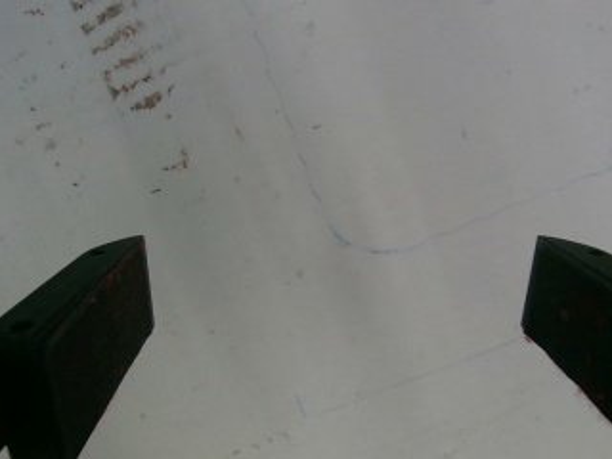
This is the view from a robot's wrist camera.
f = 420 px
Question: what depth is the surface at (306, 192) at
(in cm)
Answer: approximately 23.7 centimeters

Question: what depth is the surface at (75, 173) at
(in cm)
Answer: approximately 22.9 centimeters

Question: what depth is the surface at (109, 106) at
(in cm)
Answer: approximately 22.4 centimeters

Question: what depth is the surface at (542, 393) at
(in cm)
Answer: approximately 25.9 centimeters

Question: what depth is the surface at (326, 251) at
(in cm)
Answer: approximately 24.2 centimeters

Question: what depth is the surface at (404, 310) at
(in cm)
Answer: approximately 24.9 centimeters

